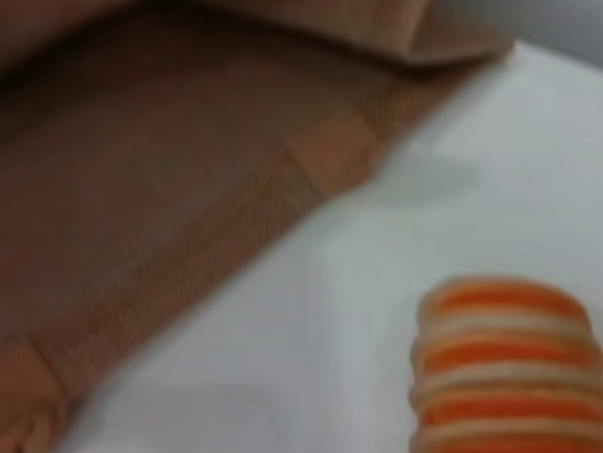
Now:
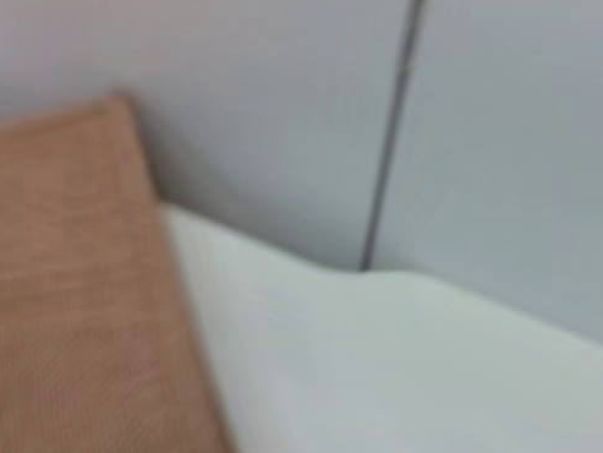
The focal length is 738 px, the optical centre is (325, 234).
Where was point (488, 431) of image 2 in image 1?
out of view
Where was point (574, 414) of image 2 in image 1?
out of view
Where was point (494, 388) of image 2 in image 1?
out of view
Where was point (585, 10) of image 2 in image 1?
out of view
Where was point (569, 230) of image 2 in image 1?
out of view
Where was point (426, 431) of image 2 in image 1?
out of view
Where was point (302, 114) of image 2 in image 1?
out of view
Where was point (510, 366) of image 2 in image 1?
out of view
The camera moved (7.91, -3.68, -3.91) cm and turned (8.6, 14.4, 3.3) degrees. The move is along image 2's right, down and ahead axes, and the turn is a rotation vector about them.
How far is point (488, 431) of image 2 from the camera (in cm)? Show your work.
Same point in image 1: out of view, so can't triangulate
Estimated depth ≈ 38.8 cm
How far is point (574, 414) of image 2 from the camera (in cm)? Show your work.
Same point in image 1: out of view, so can't triangulate
Estimated depth ≈ 39.7 cm
